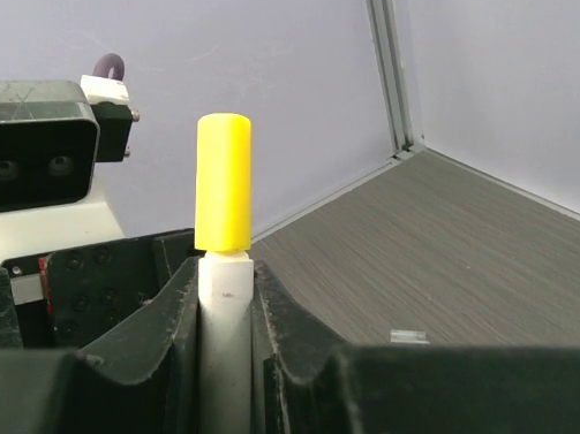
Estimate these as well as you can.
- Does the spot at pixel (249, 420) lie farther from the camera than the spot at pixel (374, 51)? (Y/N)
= N
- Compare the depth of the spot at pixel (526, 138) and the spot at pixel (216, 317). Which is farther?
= spot at pixel (526, 138)
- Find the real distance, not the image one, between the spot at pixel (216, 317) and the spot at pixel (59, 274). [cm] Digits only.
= 8.4
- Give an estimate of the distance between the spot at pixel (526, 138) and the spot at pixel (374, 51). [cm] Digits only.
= 30.5
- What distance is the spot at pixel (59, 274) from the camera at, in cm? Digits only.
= 16.1
